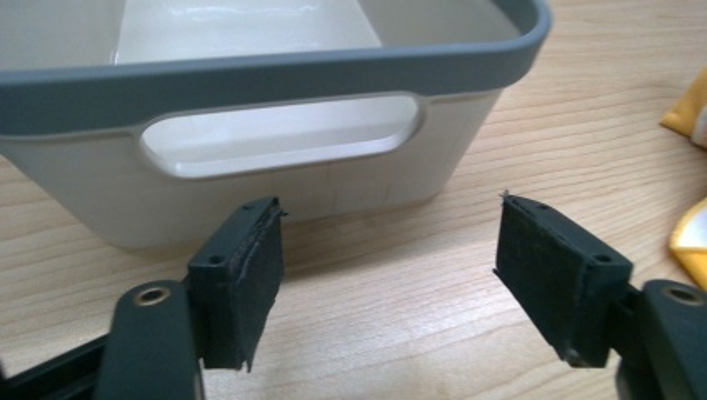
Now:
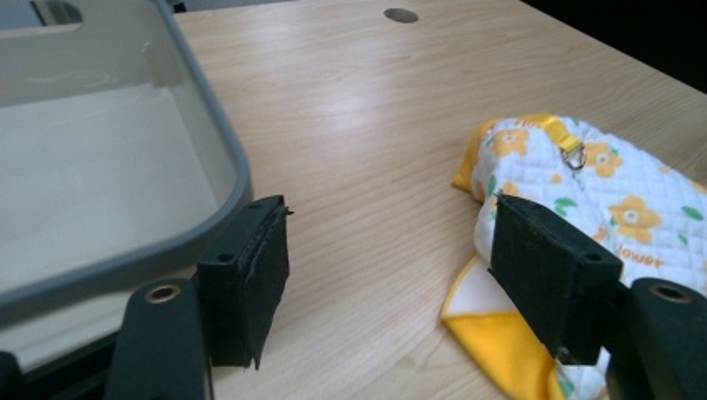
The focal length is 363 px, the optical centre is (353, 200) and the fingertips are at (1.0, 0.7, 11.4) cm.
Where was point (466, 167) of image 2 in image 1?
[686, 107]
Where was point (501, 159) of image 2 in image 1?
out of view
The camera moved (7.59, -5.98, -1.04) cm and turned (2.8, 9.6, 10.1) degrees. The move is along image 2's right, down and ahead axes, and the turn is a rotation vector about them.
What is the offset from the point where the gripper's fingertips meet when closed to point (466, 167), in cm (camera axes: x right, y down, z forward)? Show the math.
Same point in image 1: (686, 107)
Lens distortion: small
Corrected for the turn = (686, 107) rotated by (-2.8, -9.6, -10.1) degrees = (569, 91)
Parallax in x = 569 − 466 = 103 px
Pixels from centre = 569 − 353 = 216 px
Depth = (focal length × move right − pixels from centre × move ahead) ÷ parallax = (363 × 7.59 − 216 × (-1.04)) ÷ 103 = (2755.17 − (-224.64)) ÷ 103 = 2979.81 ÷ 103 = 28.9 cm
Right of the camera = (x − centre x) × depth ÷ focal length = (466 − 353) × 28.9 ÷ 363 = 9.0 cm
Down from the camera = (y − centre y) × depth ÷ focal length = (167 − 200) × 28.9 ÷ 363 = -2.6 cm
From the fingertips = (right, down, depth) − fingertips = (9.0, -2.6, 28.9) − (1.0, 0.7, 11.4) = (8.0, -3.3, 17.5) cm
Would closing now pinch that exact spot? no
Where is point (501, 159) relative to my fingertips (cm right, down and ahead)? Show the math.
Same point in image 1: out of view, so can't triangulate
Depth by eye ≈ 22.7 cm
Right of the camera = (x − centre x) × depth ÷ focal length = (501 − 353) × 22.7 ÷ 363 = 9.3 cm
Down from the camera = (y − centre y) × depth ÷ focal length = (159 − 200) × 22.7 ÷ 363 = -2.6 cm
From the fingertips = (right, down, depth) − fingertips = (9.3, -2.6, 22.7) − (1.0, 0.7, 11.4) = (8.3, -3.3, 11.3) cm
Would closing now pinch that exact spot? no
